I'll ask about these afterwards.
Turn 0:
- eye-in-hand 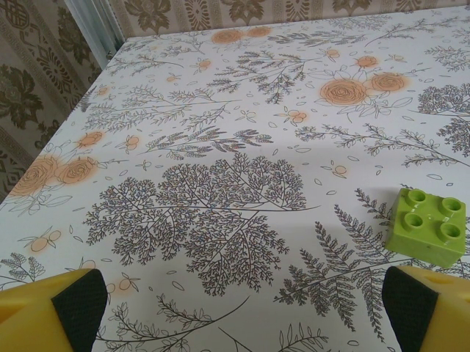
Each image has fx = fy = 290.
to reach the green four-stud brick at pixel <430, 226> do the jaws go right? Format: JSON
{"answer": true}
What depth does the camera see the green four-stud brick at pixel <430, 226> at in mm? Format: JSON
{"answer_mm": 145}
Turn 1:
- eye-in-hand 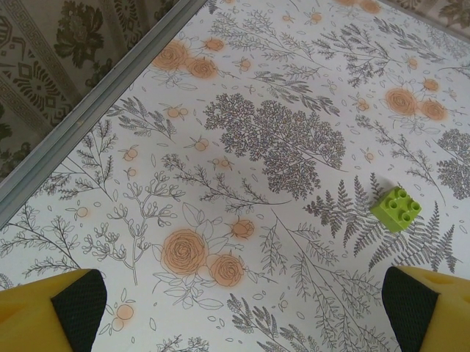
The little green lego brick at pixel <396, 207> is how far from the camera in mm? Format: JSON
{"answer_mm": 265}
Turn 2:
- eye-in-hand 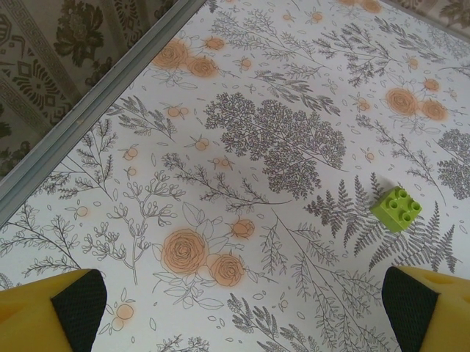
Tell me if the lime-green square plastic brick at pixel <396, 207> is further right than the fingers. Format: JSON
{"answer": true}
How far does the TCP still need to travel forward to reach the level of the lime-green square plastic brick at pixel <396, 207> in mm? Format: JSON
{"answer_mm": 158}
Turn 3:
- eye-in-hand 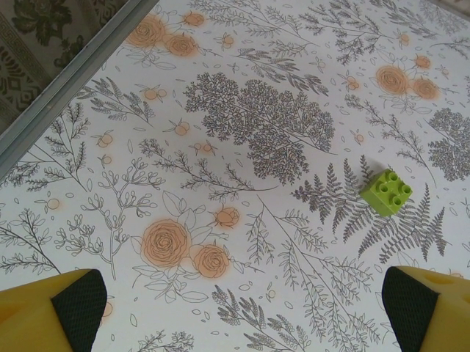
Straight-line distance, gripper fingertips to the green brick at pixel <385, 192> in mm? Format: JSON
{"answer_mm": 213}
